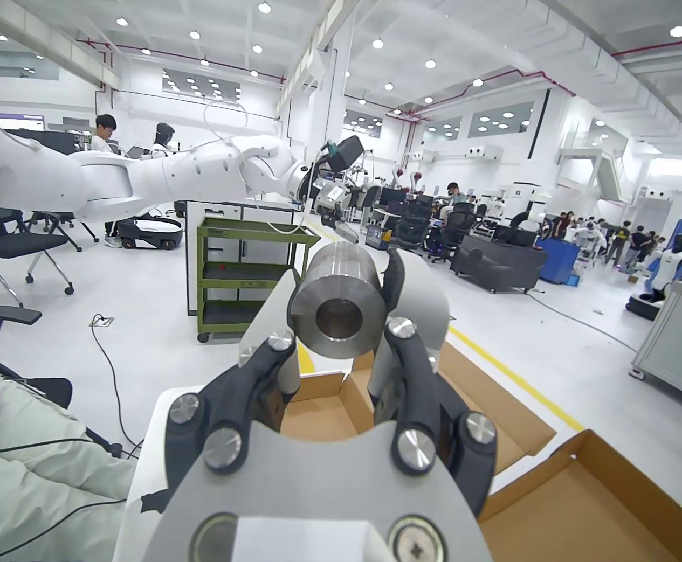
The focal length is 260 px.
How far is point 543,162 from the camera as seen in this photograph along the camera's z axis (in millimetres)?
4608

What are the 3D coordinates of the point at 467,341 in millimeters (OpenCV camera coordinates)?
(1000, 476, 2061)

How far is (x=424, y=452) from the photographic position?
0.187 ft

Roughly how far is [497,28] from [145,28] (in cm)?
619.8

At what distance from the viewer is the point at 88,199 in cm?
38.6

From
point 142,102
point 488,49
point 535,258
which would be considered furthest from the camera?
point 142,102

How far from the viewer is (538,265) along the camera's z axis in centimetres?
305.4

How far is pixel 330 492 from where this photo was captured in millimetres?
53

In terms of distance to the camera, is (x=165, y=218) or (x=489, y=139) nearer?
(x=165, y=218)

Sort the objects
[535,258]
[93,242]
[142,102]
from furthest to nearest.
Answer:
[142,102] → [535,258] → [93,242]

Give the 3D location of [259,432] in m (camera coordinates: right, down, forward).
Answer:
(-0.020, 0.037, 0.063)

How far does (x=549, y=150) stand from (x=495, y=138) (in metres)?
1.20

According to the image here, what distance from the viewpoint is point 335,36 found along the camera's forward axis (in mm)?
3764

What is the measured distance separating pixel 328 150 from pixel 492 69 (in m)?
6.27

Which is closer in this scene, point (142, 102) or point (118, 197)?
point (118, 197)

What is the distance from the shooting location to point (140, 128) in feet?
17.31

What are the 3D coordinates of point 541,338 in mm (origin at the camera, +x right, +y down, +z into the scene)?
(1782, 510, 2275)

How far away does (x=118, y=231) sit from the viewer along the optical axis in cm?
250.5

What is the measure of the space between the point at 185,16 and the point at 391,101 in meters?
4.57

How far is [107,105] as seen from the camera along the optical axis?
16.275 feet

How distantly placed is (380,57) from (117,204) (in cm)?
616.3

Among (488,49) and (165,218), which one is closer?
(165,218)

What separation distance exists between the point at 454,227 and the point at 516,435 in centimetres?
356.3
